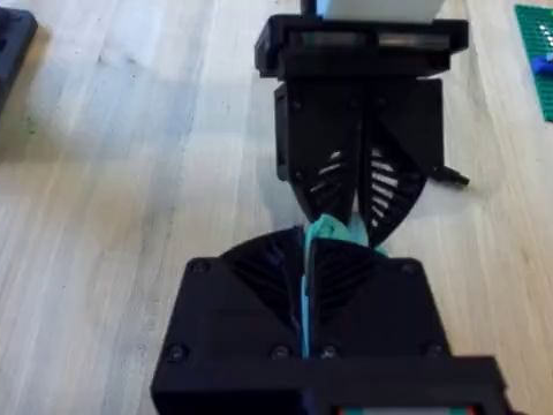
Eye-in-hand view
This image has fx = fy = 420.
1. Estimate how far the surface at column 385, row 355 lies from the surface at column 479, row 174 in the physical scene.
30.2 cm
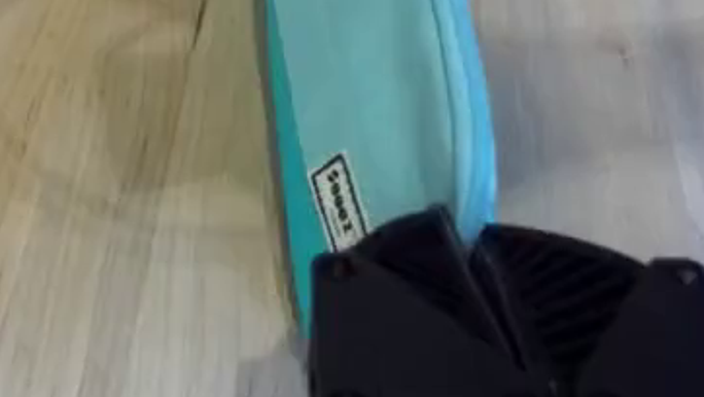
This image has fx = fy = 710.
2. Estimate how far the surface at column 220, row 248 lies from the small label seen at column 341, row 201 in the physical scene.
7.2 cm
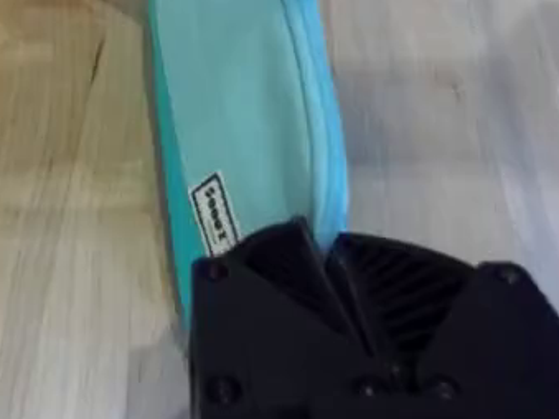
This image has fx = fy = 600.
3. Estimate how far the bag seen at column 246, row 96 lies from the surface at column 363, row 71 in the physical scene.
16.0 cm
